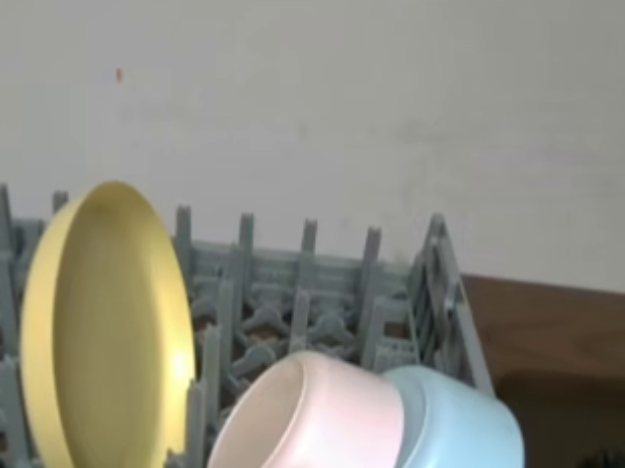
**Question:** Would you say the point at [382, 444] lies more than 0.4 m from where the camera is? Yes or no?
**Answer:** no

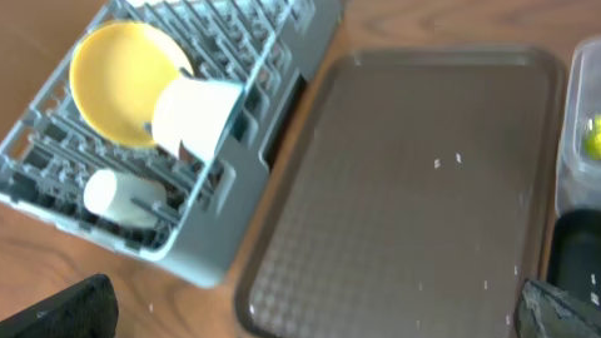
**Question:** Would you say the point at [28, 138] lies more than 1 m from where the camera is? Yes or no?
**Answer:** no

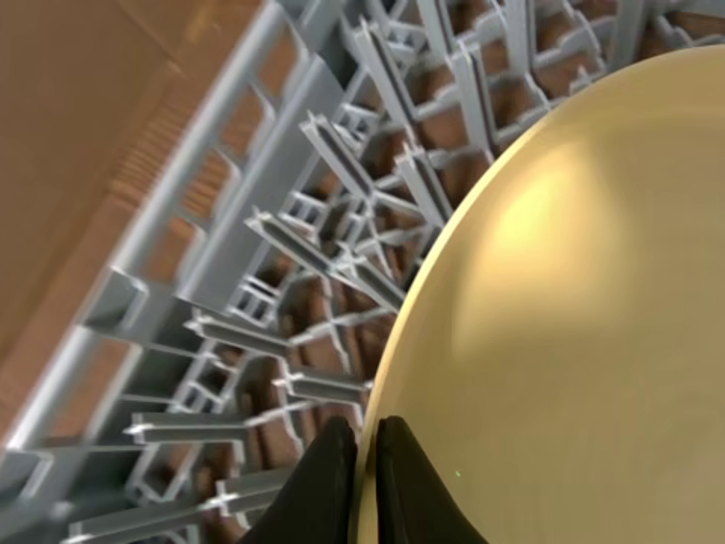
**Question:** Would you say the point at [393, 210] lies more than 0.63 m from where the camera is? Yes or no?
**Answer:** no

